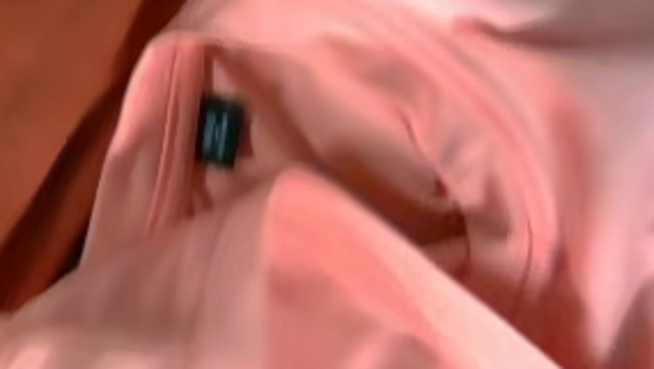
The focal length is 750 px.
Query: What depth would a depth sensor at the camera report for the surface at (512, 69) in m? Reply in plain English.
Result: Its depth is about 0.180m.
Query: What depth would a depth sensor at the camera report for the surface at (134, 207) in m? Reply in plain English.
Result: Its depth is about 0.179m.
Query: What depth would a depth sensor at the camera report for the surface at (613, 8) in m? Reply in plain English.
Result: Its depth is about 0.189m.
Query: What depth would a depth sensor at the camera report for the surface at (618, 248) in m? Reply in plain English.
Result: Its depth is about 0.184m.
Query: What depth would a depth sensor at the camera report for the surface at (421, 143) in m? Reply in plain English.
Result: Its depth is about 0.184m.
